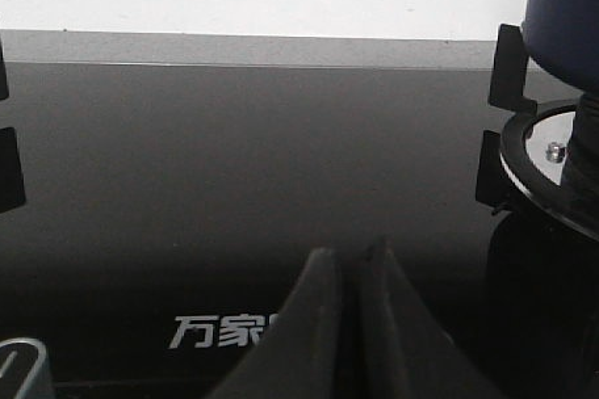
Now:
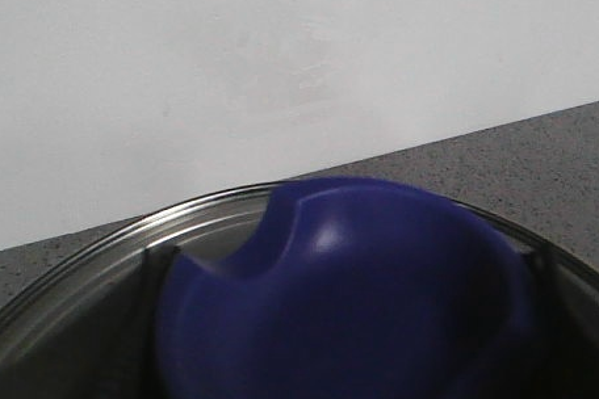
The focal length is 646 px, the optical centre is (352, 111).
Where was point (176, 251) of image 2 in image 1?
on the gripper
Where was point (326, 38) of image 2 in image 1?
out of view
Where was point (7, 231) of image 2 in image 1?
[417, 25]
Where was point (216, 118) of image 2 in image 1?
out of view
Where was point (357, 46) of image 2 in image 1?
out of view
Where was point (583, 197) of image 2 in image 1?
out of view
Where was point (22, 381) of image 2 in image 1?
on the gripper
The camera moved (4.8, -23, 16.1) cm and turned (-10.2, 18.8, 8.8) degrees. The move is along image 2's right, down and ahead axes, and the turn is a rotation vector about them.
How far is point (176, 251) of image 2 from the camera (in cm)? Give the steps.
In image 1: it moves with the camera, so can't triangulate
Depth by eye: about 10.7 cm
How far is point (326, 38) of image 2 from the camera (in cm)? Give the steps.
In image 1: out of view, so can't triangulate
Depth by eye: about 39.1 cm
